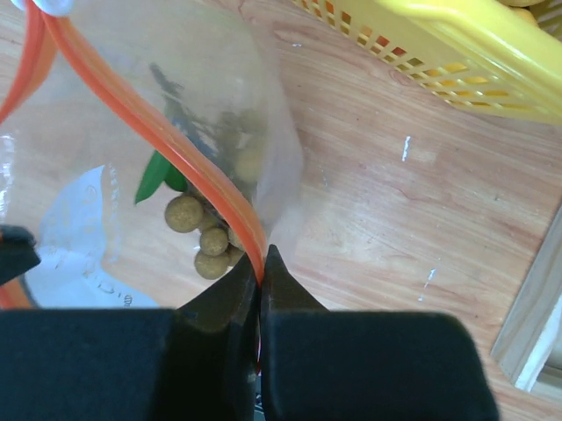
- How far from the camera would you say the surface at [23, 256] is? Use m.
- about 0.15 m
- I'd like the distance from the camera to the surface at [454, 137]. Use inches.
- about 14 in
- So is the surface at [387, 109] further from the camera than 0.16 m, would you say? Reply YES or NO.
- YES
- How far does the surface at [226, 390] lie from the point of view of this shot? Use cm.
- about 6 cm
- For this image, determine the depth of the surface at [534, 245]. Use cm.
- about 36 cm
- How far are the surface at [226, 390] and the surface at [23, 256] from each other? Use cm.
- about 14 cm
